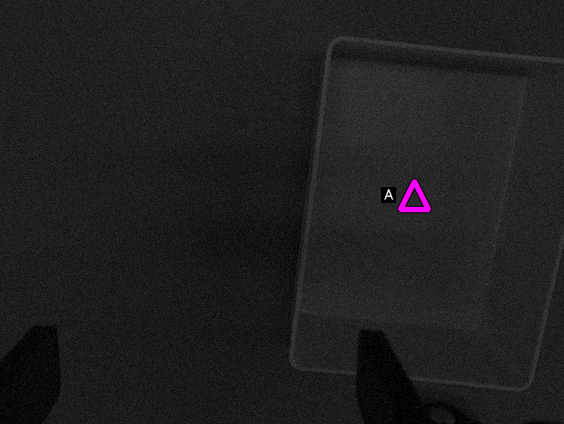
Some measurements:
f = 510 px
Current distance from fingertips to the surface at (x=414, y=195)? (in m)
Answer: 0.442 m.
